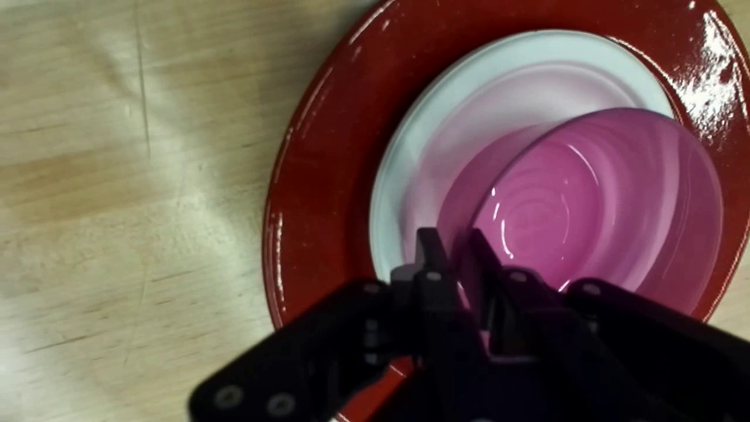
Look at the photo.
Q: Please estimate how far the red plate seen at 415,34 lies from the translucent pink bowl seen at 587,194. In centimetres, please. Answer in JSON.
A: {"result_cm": 11.7}
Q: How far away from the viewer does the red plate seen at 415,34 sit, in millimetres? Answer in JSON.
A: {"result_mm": 165}
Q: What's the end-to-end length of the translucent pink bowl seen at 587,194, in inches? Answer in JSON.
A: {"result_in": 5.0}
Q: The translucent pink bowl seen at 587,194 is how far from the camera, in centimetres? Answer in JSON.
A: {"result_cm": 21.1}
